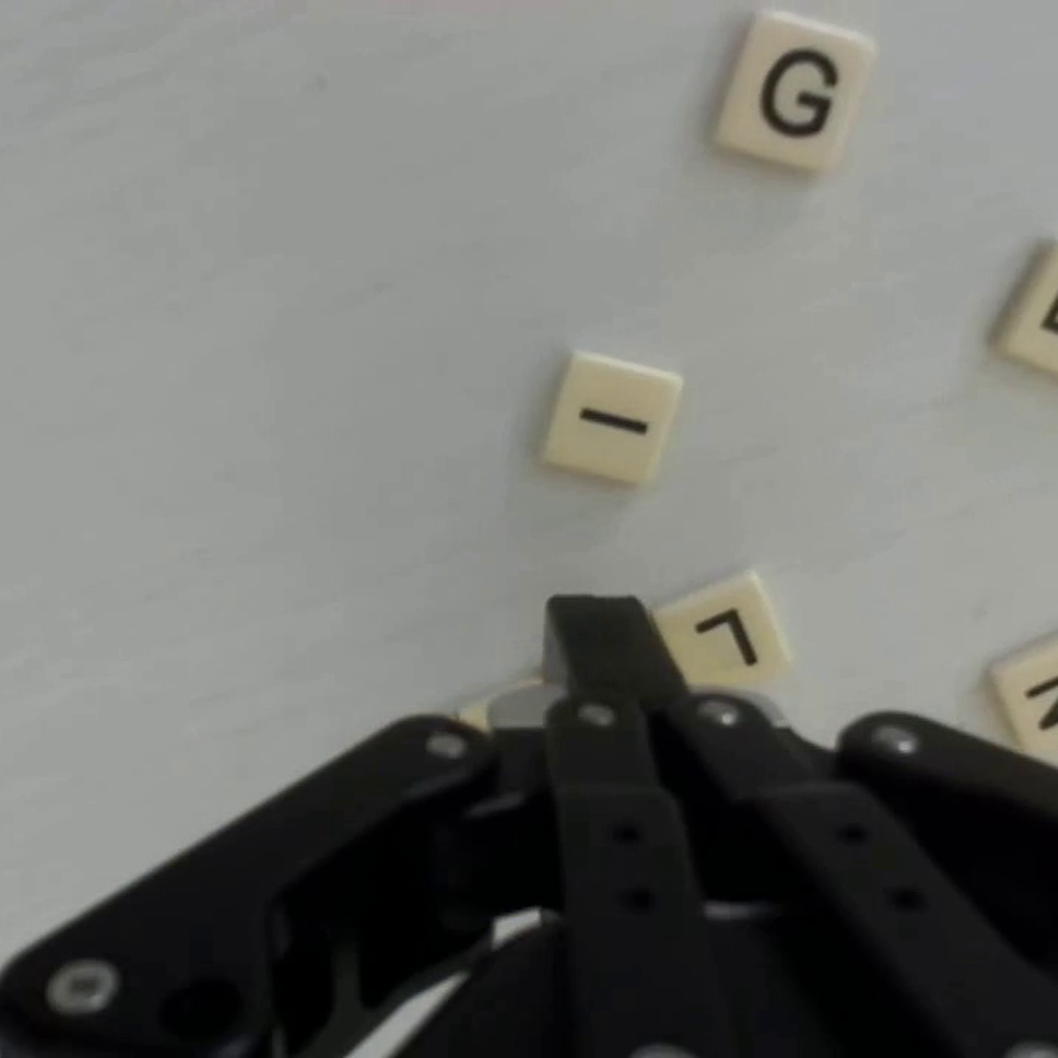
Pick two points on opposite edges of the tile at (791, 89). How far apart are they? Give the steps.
Real span ~ 1.9 cm
Edges: (733, 72), (857, 110)
Span in pixels = sqrt((857 - 733)**2 + (110 - 72)**2) = 130 px
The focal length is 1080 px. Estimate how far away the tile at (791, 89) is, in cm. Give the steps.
Depth = focal length * real span / span in pixels = 1080 * 1.9 / 130 = 15.8 cm
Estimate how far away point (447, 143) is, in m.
0.16
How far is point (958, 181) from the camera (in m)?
0.16
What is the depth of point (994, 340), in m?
0.17
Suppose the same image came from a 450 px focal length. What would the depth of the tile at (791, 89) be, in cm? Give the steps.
Depth = focal length * real span / span in pixels = 450 * 1.9 / 130 = 6.6 cm
